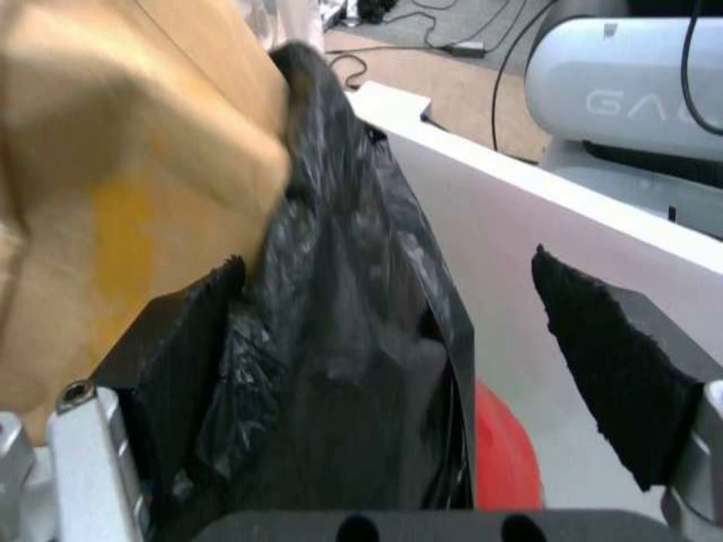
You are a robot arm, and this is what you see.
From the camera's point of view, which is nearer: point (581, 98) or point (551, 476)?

point (551, 476)

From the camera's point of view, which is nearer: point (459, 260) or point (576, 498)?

point (459, 260)

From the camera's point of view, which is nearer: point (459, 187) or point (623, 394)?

point (623, 394)

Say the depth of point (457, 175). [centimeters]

35.4 cm

